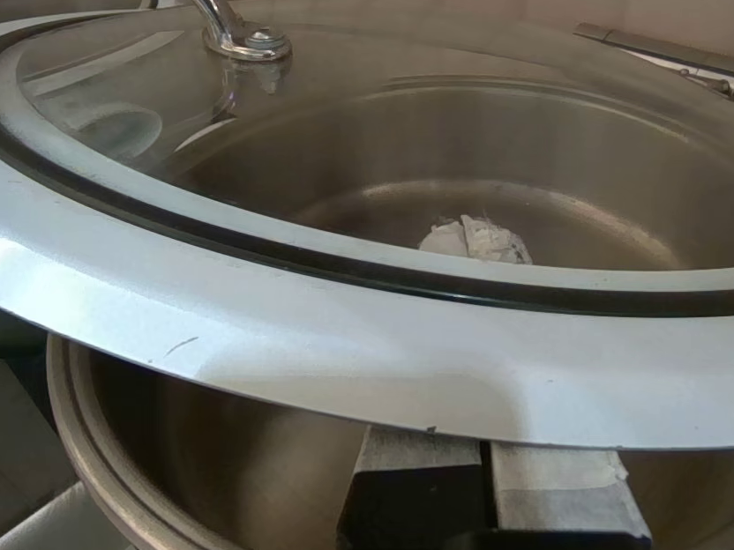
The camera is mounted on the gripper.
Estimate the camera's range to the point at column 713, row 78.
Around 29.4 centimeters.
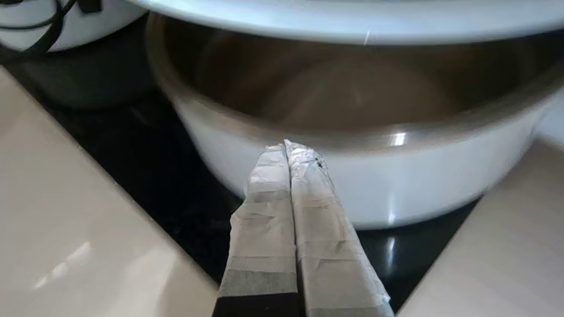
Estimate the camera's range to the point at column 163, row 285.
Around 26.7 centimeters.
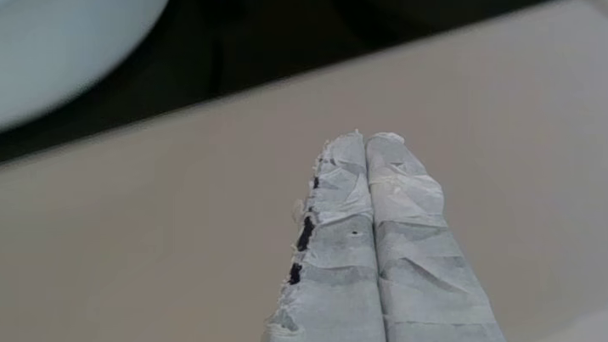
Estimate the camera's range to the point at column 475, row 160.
Around 36.1 centimeters.
